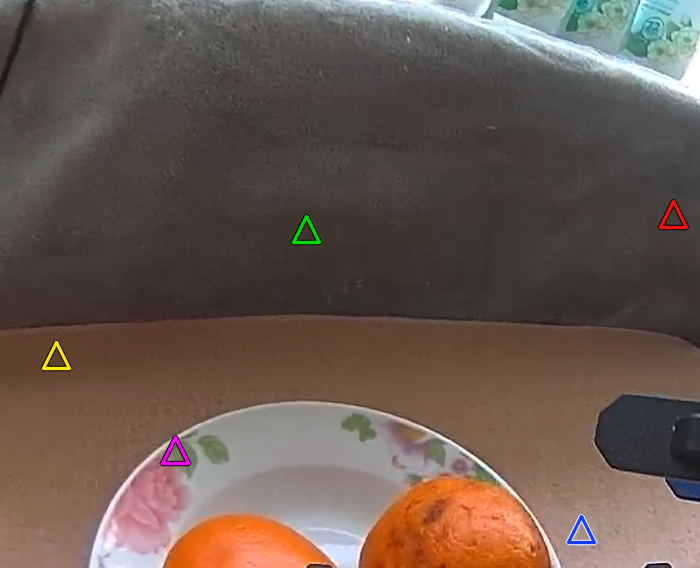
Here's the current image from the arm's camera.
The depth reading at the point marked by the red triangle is 0.364 m.
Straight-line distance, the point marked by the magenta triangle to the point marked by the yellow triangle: 0.111 m.
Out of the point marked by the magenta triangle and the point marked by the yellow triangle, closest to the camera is the point marked by the magenta triangle.
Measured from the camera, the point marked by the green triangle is 0.322 m away.
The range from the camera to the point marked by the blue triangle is 0.274 m.
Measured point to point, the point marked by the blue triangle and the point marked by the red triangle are 0.214 m apart.
